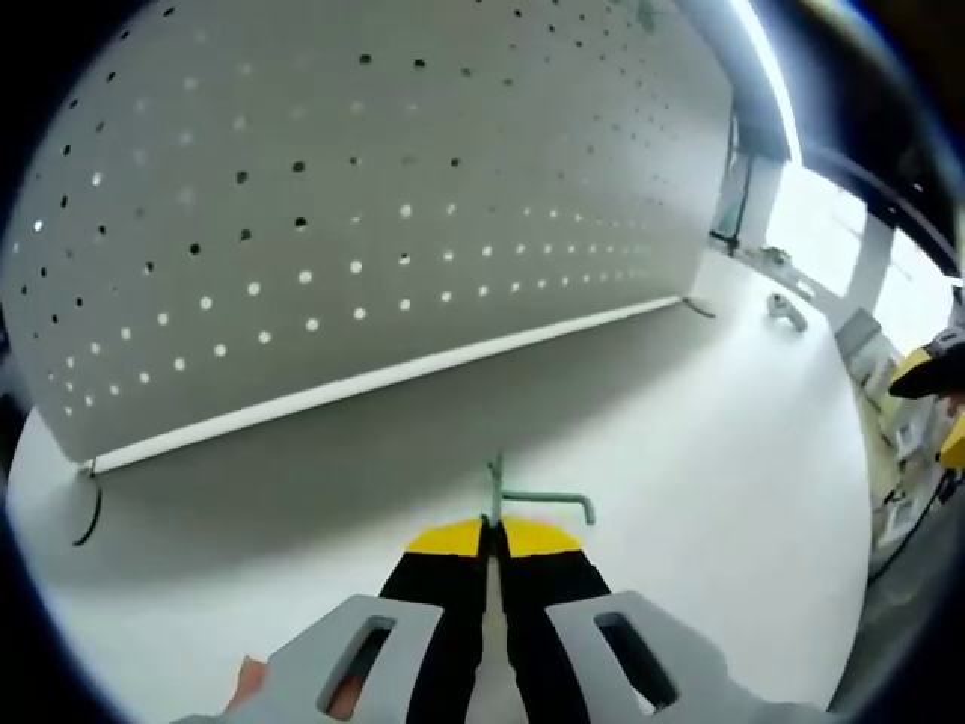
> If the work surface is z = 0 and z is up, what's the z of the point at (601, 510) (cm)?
0.0 cm.
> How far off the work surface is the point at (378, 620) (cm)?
5.0 cm.
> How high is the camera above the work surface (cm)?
12.5 cm.
